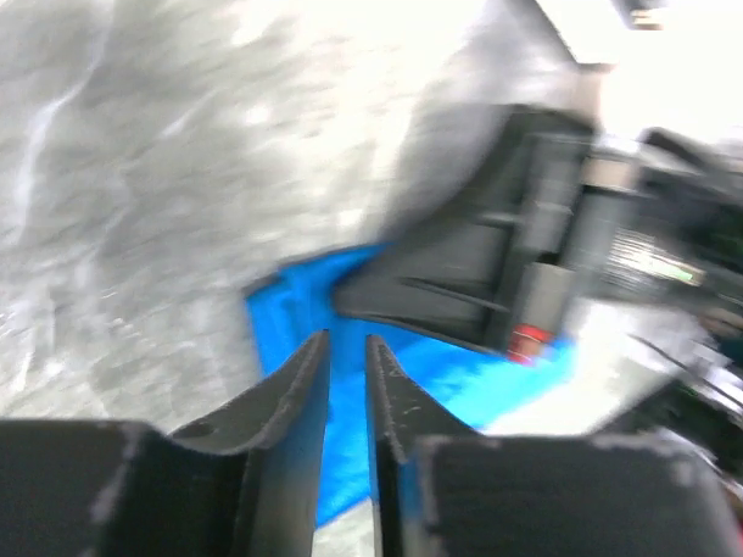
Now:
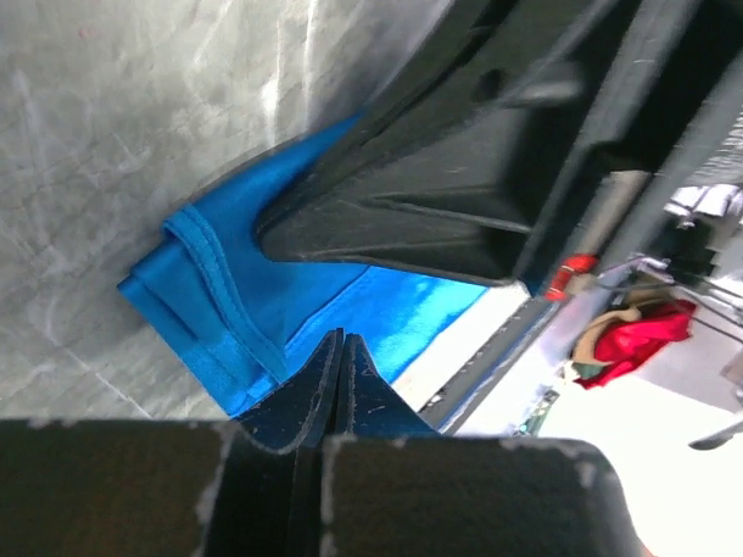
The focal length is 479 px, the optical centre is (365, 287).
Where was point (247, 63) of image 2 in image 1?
[348, 195]
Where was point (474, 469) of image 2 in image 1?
on the gripper
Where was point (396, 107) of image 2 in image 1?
[429, 228]
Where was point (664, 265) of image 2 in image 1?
[713, 455]
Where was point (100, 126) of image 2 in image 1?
[266, 210]
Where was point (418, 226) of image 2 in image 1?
[437, 305]
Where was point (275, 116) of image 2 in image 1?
[358, 228]
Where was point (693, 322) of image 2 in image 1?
out of view
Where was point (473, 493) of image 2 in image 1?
on the gripper
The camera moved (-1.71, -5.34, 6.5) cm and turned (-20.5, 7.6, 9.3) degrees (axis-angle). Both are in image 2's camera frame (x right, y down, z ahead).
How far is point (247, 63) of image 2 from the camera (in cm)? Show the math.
Match in image 1: (348, 195)
Lens distortion: small
With the camera's turn undone = (348, 195) rotated by (20.5, -7.6, -9.3) degrees = (243, 3)
Shift in y = 3 - 63 = -60 px
Pixels from centre = 3 - 287 = -284 px
Depth = (focal length * move down - pixels from centre * move ahead) / shift = (479 * (-5.34) - (-284) * 6.5) / (-60) = (-2557.86 - (-1846)) / (-60) = -711.86 / (-60) = 11.9 cm
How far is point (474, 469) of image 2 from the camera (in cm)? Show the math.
Match in image 1: it moves with the camera, so can't triangulate
Depth: about 3.2 cm
